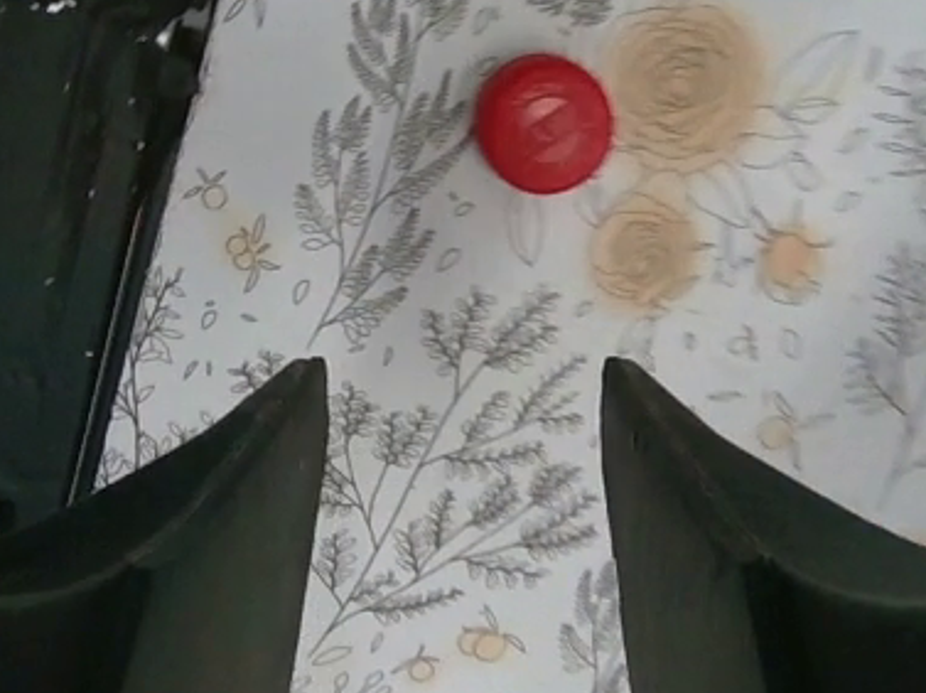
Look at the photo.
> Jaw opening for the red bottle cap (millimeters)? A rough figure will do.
30 mm.
